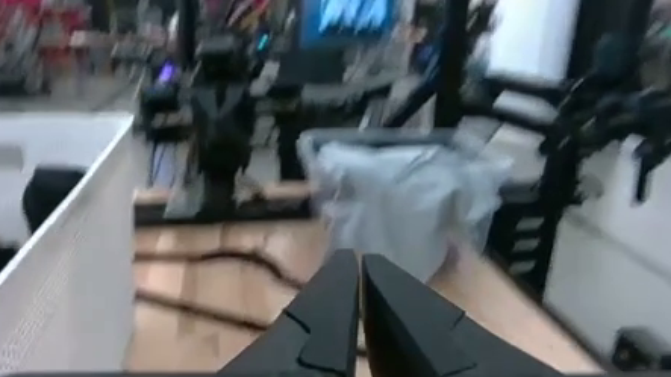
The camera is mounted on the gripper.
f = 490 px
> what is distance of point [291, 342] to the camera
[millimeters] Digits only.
65
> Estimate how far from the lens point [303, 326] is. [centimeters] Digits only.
7.0
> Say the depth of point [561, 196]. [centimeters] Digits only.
89.7
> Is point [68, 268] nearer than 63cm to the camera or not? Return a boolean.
true
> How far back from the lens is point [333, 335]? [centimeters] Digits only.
6.8
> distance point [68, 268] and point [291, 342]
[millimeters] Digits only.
256
